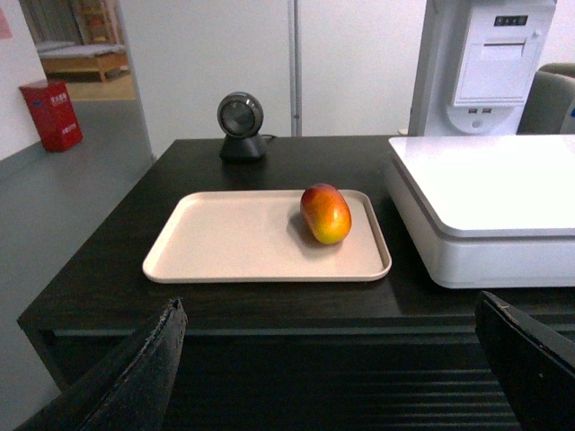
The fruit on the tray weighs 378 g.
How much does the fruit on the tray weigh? The fruit on the tray weighs 378 g.
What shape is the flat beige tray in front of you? Rectangular with rounded corners.
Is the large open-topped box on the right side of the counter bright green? No, it's white.
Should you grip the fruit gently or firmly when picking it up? Gently
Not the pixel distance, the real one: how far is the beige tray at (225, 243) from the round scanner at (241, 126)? 32.4 cm
